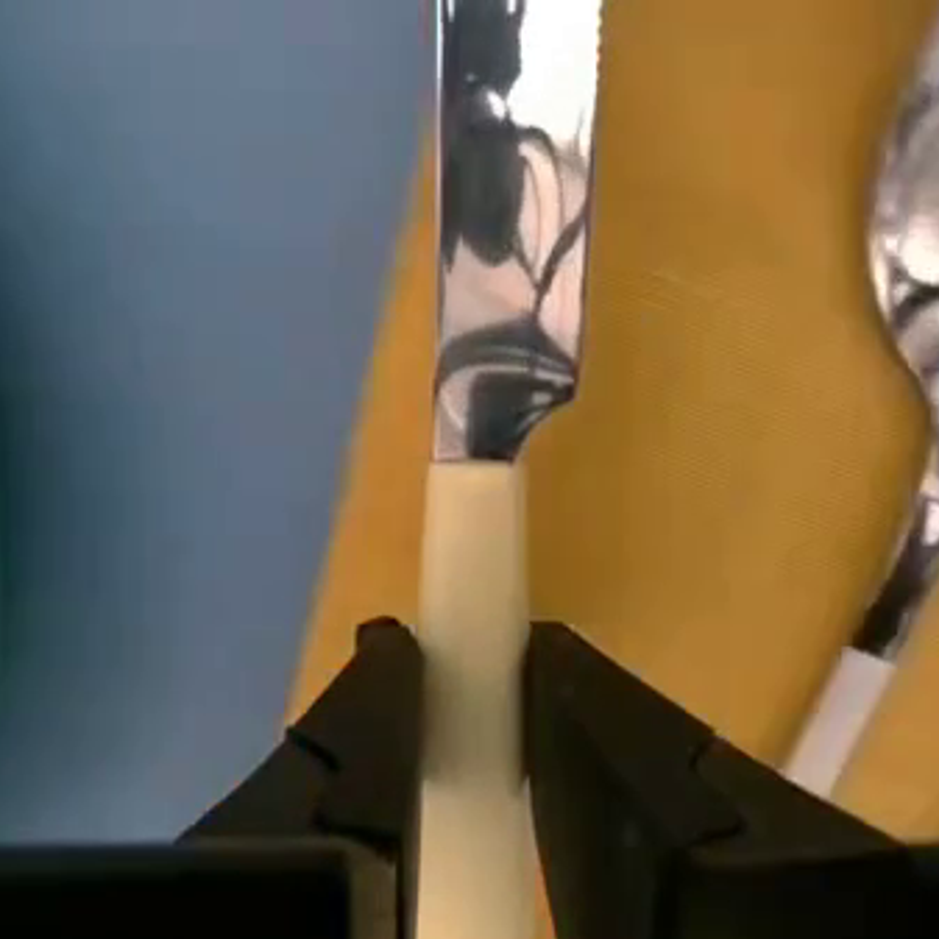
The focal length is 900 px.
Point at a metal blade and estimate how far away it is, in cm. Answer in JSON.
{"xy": [519, 43], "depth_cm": 8.7}
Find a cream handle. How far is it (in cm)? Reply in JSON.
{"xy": [475, 845], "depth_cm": 9.9}
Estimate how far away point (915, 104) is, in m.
0.090
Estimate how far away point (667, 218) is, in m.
0.100
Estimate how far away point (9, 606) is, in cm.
15.0
